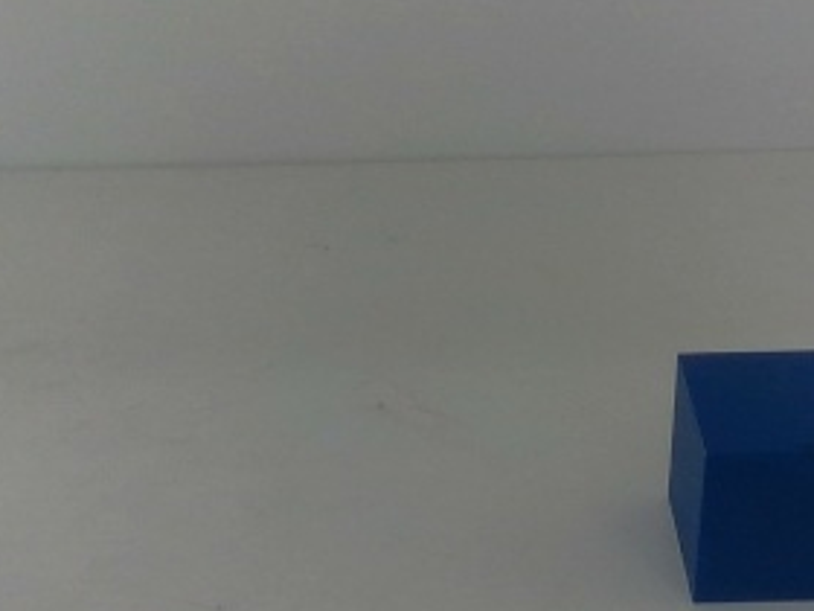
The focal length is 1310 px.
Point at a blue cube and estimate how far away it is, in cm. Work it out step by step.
Position in the image: (786, 437)
Edges: (783, 354), (789, 598)
Size in the image = sqrt((789 - 783)^2 + (598 - 354)^2) = 244 px
Physical size: about 6.8 cm
Depth = focal length * physical size / size in the image = 1310 * 6.8 / 244 = 36.5 cm
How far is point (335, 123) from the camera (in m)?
0.630
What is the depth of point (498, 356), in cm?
47.9
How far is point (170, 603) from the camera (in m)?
0.368
